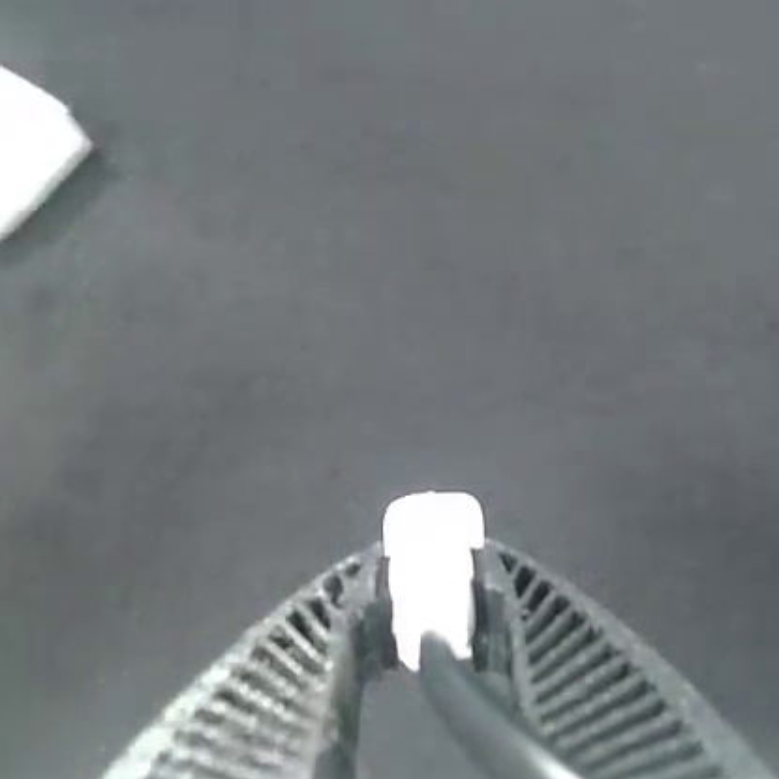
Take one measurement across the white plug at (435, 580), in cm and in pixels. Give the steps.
Real span ≈ 1.2 cm
Edges: (387, 580), (472, 580)
Apparent span = 472 - 387 = 85 px
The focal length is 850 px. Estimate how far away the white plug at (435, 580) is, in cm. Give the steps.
Distance from the camera = focal length × real span / apparent span = 850 × 1.2 / 85 = 12.0 cm
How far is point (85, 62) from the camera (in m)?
0.276
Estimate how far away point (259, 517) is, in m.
0.230
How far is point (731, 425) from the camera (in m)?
0.244
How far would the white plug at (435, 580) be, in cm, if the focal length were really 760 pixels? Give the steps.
Distance from the camera = focal length × real span / apparent span = 760 × 1.2 / 85 = 10.7 cm
